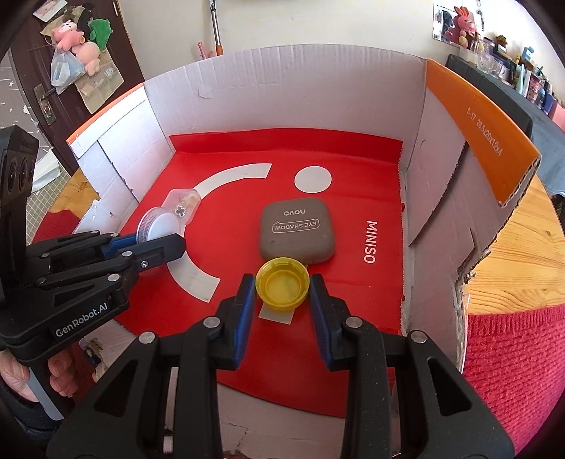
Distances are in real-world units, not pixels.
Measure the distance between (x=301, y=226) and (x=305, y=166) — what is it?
3.02 inches

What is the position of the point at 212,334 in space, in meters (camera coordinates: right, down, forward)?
(-0.024, 0.038, 0.068)

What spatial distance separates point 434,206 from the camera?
108 mm

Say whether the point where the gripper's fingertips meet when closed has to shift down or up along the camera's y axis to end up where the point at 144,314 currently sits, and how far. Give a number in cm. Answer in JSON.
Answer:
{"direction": "down", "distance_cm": 3.1}

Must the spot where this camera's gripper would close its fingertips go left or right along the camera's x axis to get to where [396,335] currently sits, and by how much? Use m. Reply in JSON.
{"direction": "right", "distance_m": 0.045}

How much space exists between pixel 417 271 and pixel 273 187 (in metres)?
0.13

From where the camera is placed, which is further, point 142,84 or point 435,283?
point 142,84

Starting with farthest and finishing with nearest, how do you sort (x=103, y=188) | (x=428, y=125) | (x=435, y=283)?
(x=103, y=188) → (x=428, y=125) → (x=435, y=283)

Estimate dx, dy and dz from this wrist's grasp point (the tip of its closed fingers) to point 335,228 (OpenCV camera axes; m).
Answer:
(0.038, -0.034, 0.024)

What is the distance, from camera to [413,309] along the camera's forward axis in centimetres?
11.0

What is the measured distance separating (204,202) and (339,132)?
136 mm

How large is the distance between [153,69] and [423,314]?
5.606ft

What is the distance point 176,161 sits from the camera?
0.24 meters

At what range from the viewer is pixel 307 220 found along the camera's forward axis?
142mm

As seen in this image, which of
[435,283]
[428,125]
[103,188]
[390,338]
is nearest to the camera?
[390,338]

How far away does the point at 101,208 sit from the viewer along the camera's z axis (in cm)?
16.3

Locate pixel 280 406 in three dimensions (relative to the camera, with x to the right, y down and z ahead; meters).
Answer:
(0.000, 0.099, 0.089)

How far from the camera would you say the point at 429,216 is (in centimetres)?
11.3

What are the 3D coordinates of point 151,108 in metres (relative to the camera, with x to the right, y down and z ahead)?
(-0.150, -0.136, 0.195)

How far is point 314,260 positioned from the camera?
13.4cm

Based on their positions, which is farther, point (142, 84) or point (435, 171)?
point (142, 84)

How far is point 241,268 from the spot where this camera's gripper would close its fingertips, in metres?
0.03

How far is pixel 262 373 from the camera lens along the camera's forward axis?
0.10m

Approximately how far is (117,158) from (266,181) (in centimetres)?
15.9

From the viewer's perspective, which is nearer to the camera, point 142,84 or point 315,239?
point 315,239

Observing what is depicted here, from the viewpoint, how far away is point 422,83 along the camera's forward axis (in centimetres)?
11.0

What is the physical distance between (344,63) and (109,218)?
257 mm
